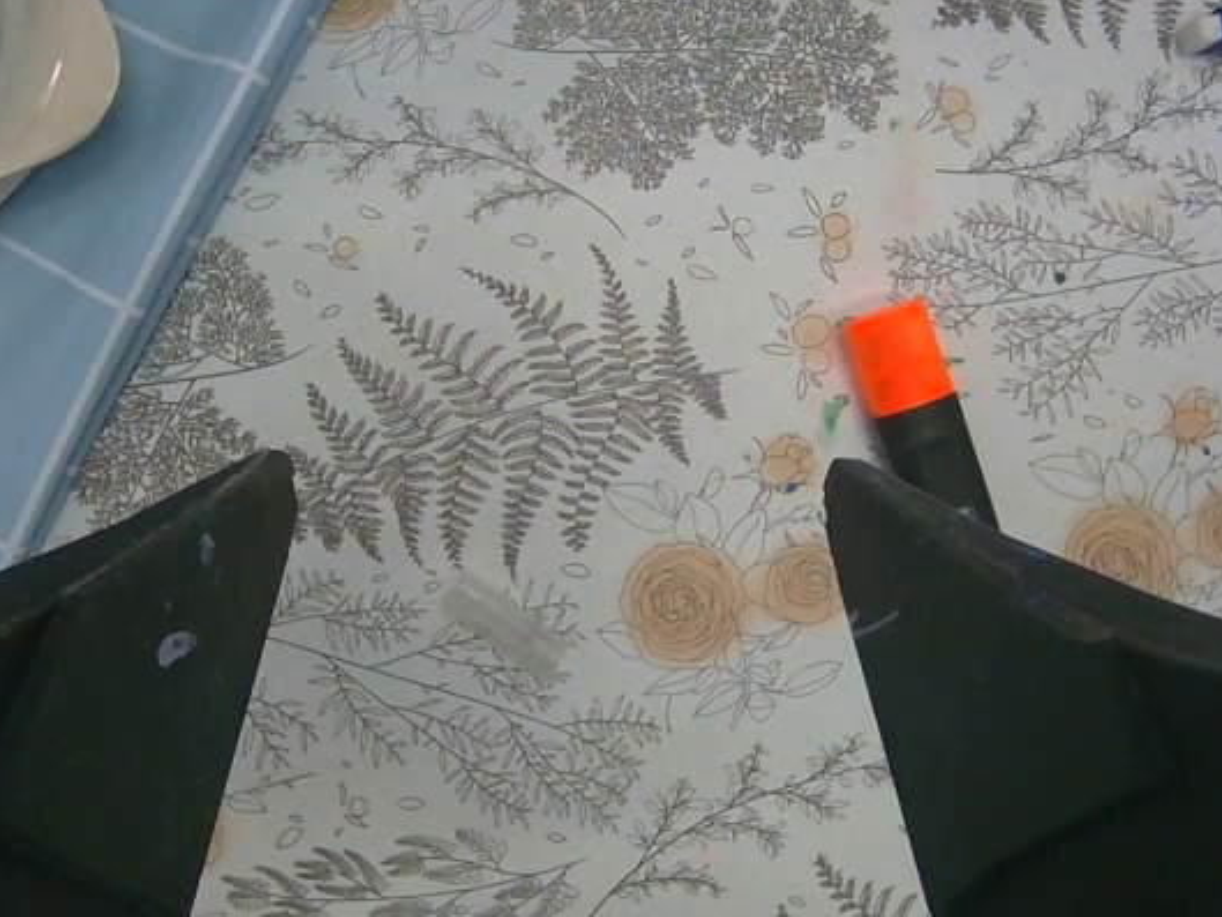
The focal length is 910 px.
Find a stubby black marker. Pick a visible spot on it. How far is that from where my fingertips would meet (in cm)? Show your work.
Where the fingertips would meet: pixel (558, 480), depth ~ 14.9 cm
Stubby black marker: pixel (911, 396), depth ~ 28.3 cm
Forward = object depth - fingertip depth = 28.3 - 14.9 = 13.4 cm
Right of the fingertips ~ 10.9 cm
Down from the fingertips ~ -1.0 cm
Straight-line distance = sqrt(forward**2 + right**2 + down**2) = sqrt(13.4**2 + 10.9**2 + (-1.0)**2) = 17.3 cm
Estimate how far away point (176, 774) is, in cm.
10.7
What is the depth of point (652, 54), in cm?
30.6
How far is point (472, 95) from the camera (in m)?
0.303
